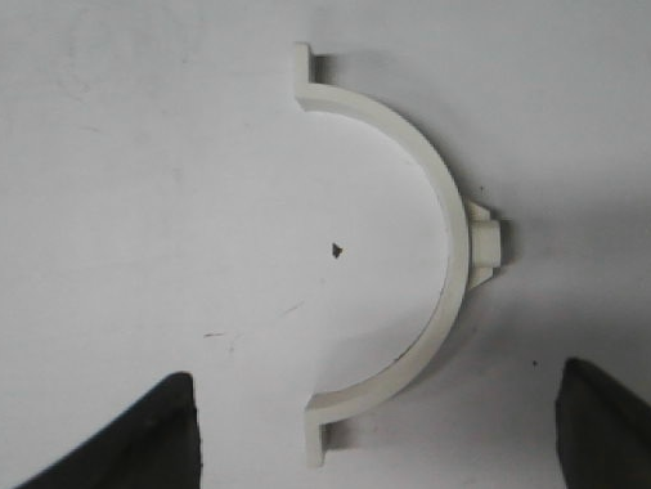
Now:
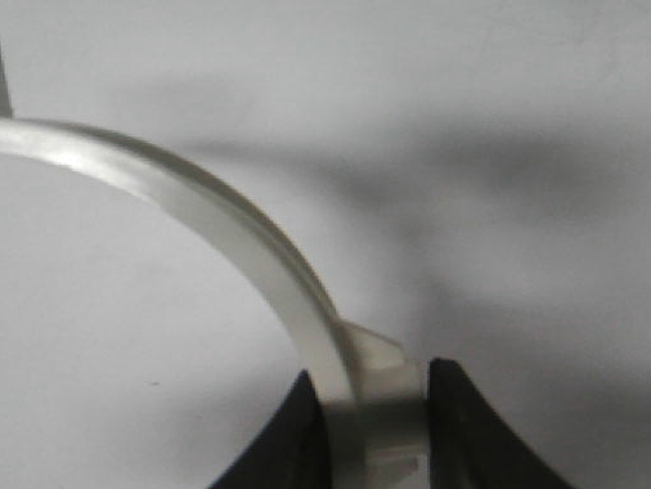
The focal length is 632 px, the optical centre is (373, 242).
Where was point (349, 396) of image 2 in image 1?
moved
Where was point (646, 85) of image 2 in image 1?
out of view
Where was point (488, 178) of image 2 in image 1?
out of view
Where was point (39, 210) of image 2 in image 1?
out of view
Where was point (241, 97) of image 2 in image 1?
out of view
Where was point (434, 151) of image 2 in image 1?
out of view
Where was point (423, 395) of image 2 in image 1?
on the gripper
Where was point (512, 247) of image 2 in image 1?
out of view
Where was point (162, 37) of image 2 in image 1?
out of view
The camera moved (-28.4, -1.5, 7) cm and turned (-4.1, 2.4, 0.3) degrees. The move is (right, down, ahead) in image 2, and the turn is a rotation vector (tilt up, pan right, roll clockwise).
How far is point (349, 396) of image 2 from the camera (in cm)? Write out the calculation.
Same point in image 1: it moved, so can't triangulate
Depth by eye ≈ 9.7 cm
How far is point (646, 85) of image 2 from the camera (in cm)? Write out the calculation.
Same point in image 1: out of view, so can't triangulate
Depth by eye ≈ 17.3 cm
